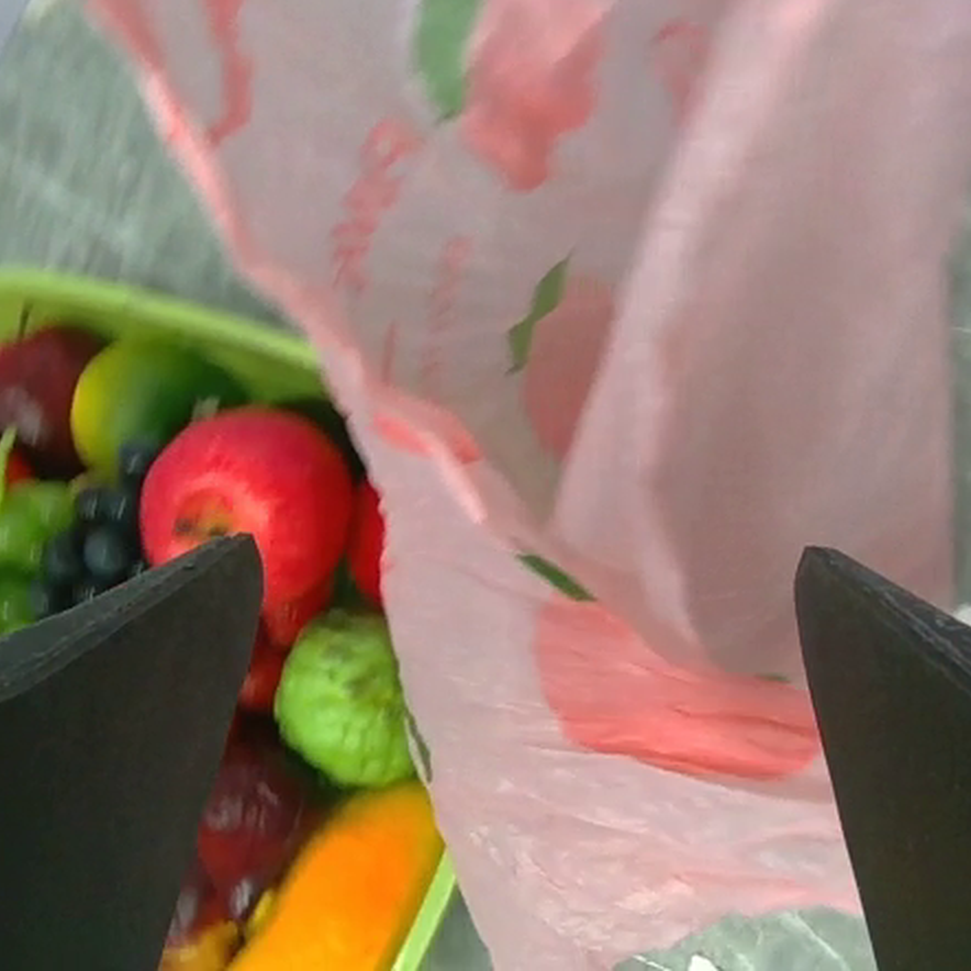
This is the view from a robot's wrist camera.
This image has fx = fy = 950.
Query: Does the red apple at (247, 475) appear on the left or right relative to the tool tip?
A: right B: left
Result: B
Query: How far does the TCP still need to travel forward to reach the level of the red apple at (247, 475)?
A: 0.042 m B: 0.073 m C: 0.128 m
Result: C
